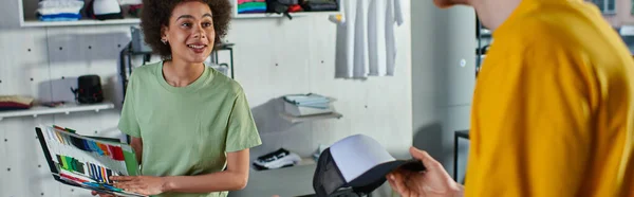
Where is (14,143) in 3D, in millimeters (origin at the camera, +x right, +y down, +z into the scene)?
(-1801, 267, 3957)

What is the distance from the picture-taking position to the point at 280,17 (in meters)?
4.41

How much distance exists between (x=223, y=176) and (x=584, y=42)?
128cm

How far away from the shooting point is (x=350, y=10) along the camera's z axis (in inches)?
176

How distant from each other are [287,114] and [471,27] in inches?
68.1

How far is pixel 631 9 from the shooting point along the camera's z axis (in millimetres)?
4652

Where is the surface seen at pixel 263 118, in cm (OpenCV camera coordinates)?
(-36, 13, 452)

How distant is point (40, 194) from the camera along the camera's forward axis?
4.06 metres

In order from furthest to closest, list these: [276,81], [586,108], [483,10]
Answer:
[276,81] → [483,10] → [586,108]

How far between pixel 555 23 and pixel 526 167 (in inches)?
7.0

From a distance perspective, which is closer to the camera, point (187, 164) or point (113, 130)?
point (187, 164)

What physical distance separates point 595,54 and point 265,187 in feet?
11.1

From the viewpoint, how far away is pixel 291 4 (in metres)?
4.17

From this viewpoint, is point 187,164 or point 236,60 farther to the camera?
point 236,60

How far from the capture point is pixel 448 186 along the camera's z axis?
1.31m

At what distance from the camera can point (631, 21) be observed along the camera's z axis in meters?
4.61

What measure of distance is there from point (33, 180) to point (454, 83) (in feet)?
10.2

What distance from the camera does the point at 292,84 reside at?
456 cm

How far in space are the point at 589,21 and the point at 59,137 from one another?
1495mm

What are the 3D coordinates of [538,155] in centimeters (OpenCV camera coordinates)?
(27, 7, 80)

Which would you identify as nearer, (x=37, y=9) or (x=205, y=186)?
(x=205, y=186)

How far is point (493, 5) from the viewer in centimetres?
91

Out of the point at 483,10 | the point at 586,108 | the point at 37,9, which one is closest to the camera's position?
the point at 586,108
